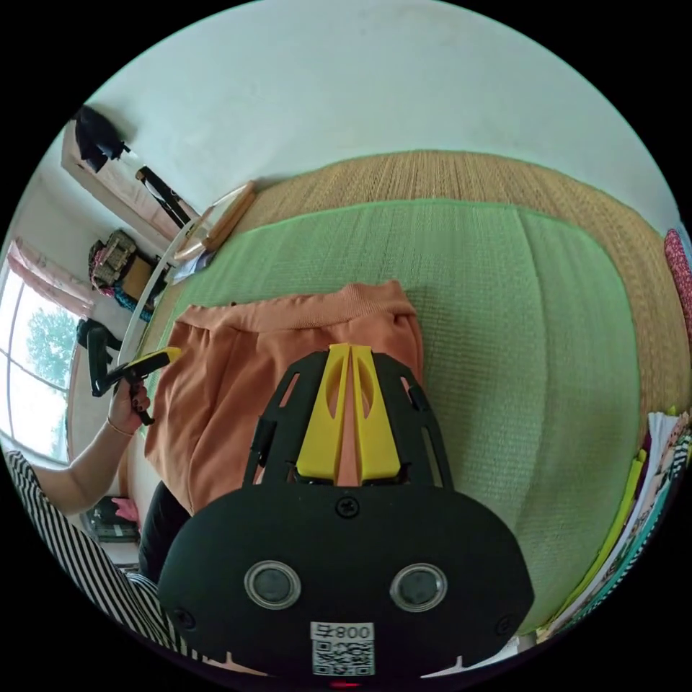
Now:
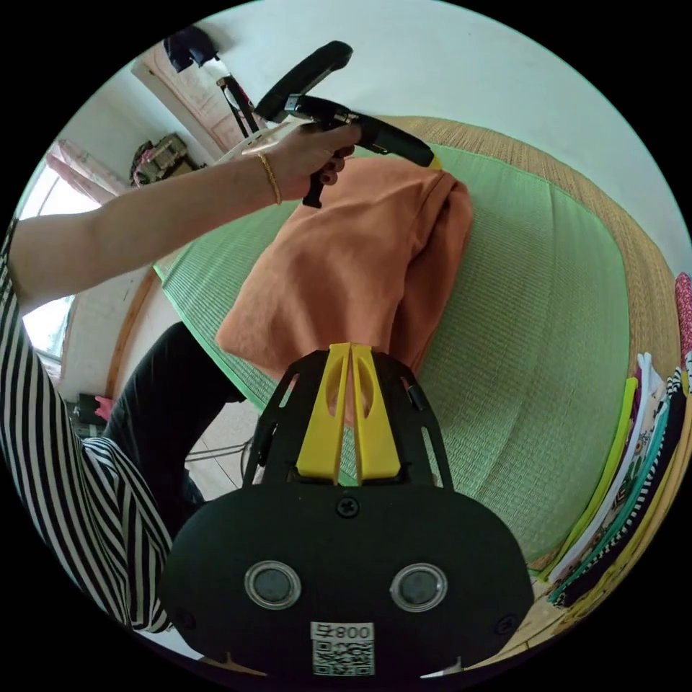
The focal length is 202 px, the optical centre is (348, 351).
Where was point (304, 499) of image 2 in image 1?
on the gripper
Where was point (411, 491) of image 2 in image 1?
on the gripper
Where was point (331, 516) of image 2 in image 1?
on the gripper
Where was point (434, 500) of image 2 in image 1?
on the gripper
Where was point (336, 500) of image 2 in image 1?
on the gripper
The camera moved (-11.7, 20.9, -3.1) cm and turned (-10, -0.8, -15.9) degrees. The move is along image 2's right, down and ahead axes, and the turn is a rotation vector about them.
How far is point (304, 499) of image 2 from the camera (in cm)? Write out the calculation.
In image 1: it moves with the camera, so can't triangulate
Estimated depth ~ 4.5 cm
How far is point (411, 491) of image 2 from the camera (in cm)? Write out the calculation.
In image 1: it moves with the camera, so can't triangulate
Estimated depth ~ 4.8 cm
